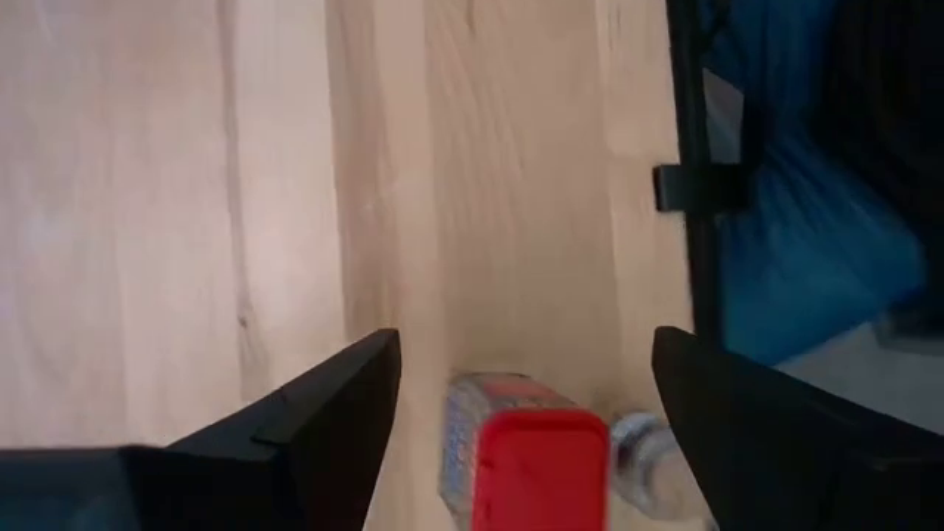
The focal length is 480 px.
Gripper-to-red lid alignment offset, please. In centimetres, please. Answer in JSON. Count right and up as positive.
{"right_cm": 1.2, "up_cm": -5.2}
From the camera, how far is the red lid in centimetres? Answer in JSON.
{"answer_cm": 15.7}
